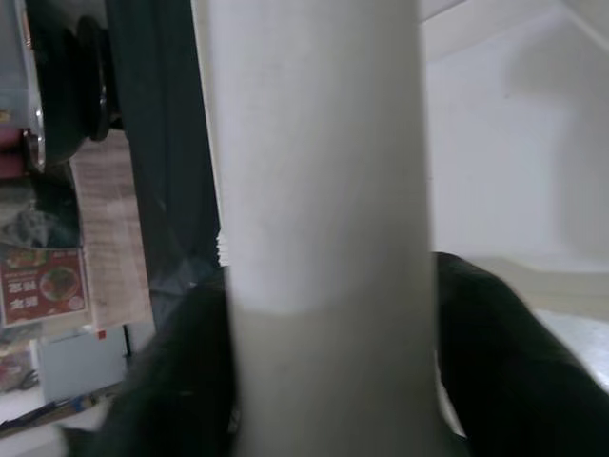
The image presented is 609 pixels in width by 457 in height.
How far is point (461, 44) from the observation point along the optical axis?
15.3cm

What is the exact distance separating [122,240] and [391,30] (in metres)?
1.134

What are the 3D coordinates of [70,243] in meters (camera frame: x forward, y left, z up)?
(1.001, 0.615, -0.042)

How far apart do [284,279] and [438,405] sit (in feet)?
0.115

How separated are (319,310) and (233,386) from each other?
0.024 m

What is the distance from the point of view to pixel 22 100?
72.5cm

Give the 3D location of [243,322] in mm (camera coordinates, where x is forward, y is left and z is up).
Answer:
(67, 11, -17)

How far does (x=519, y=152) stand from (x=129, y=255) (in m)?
1.090

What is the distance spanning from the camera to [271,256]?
0.062m

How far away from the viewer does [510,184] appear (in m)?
0.163

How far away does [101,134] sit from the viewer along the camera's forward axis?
2.781 ft

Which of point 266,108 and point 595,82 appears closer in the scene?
point 266,108

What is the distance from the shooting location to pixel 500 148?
0.535ft

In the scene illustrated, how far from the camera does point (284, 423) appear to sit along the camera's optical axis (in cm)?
6.4

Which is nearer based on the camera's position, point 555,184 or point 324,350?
point 324,350

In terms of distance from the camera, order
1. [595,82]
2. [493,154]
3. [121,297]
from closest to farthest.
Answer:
1. [595,82]
2. [493,154]
3. [121,297]

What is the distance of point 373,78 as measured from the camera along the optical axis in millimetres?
61

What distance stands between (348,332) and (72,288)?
1.147 meters

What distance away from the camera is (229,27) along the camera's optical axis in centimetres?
6.5

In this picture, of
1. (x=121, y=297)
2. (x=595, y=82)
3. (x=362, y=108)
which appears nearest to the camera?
(x=362, y=108)

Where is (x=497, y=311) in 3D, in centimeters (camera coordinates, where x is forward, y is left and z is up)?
(6.6, -3.2, -1.4)
